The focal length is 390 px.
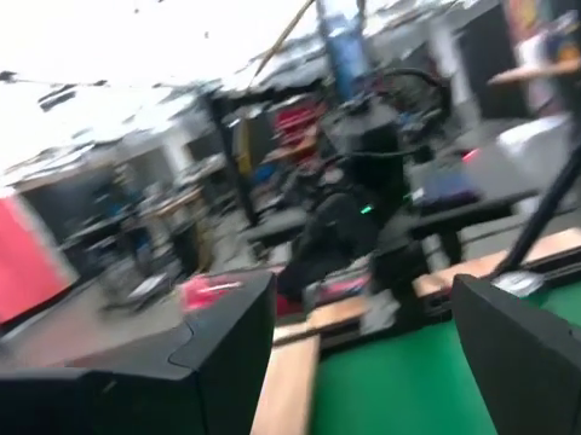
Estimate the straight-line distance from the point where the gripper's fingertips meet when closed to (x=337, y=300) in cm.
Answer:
72.7

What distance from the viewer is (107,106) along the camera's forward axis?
517.5 centimetres

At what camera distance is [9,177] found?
5040 millimetres

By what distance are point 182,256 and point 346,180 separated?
14.173ft

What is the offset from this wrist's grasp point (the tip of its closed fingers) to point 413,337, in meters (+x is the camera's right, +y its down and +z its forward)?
(0.177, 0.174, 0.504)

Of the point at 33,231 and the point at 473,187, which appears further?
the point at 33,231

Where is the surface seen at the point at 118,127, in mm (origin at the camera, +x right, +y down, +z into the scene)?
(-2191, -1155, 5253)

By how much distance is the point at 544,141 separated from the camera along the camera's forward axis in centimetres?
260.6

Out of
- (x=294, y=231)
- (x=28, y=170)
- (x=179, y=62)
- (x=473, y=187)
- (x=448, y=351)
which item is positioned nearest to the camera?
(x=448, y=351)

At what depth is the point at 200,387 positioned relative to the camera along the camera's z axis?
5.9 centimetres

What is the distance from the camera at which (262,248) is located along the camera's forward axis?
1.152 m

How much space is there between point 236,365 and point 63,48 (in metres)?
4.404

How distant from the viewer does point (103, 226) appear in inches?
163.83

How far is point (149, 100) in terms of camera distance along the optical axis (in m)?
5.258

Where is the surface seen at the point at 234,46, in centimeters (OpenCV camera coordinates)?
(-66.7, -207.2, 483.4)

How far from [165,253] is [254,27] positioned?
2883 mm

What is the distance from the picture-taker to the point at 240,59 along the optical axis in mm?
4871

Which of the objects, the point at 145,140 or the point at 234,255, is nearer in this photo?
the point at 234,255

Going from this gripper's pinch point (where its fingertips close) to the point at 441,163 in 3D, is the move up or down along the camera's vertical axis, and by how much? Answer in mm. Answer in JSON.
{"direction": "up", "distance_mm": 196}

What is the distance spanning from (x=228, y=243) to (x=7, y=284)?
250.7 centimetres

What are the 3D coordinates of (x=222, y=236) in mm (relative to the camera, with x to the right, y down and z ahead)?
(-879, 247, 5262)

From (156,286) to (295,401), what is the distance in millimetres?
4099

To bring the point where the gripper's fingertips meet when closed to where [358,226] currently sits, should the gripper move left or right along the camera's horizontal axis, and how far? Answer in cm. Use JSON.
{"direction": "right", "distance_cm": 4.2}

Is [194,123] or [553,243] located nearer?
[553,243]

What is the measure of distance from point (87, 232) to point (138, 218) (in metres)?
0.492

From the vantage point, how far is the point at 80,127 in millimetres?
5156

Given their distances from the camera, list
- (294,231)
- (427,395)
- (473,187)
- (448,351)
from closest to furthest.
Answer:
(427,395)
(448,351)
(473,187)
(294,231)
